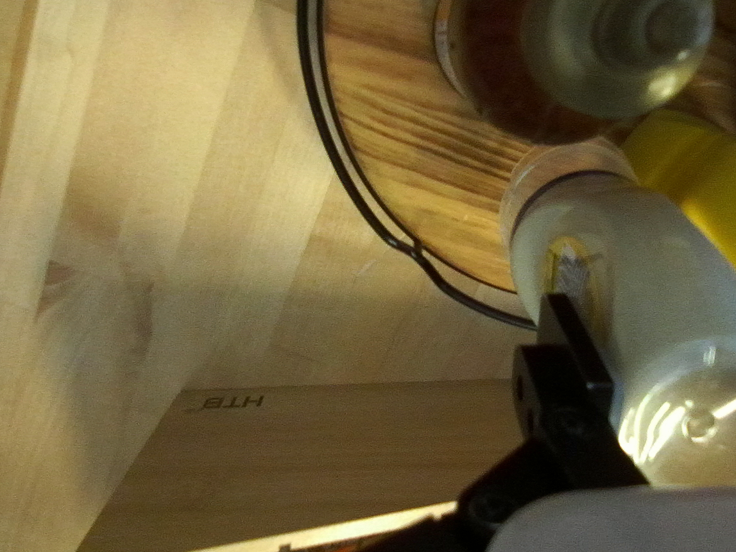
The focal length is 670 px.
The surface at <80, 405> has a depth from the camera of 35.9 centimeters.
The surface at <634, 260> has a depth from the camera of 14.9 centimeters.
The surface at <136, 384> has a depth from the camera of 35.3 centimeters.
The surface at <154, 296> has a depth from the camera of 33.6 centimeters.
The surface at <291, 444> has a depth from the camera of 30.0 centimeters.
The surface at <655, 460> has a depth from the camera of 12.9 centimeters.
